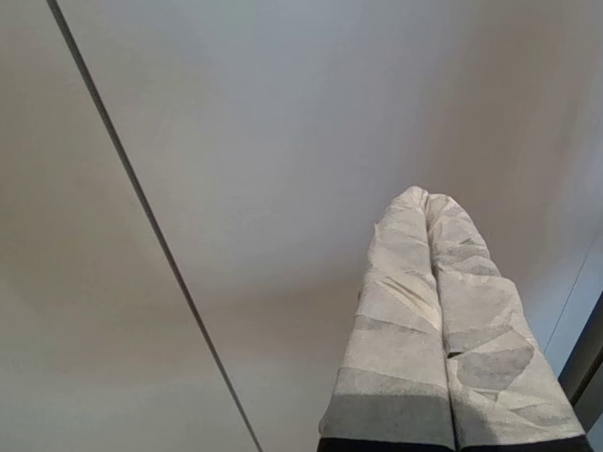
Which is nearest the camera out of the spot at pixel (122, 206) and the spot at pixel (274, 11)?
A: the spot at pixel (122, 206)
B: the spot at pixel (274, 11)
B: the spot at pixel (274, 11)
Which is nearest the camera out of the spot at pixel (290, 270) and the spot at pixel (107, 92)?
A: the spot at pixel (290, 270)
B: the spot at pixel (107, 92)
B: the spot at pixel (107, 92)
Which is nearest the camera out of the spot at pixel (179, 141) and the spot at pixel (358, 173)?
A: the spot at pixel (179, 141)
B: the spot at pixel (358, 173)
A: the spot at pixel (179, 141)
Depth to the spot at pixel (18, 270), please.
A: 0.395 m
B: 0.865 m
A: 0.395 m
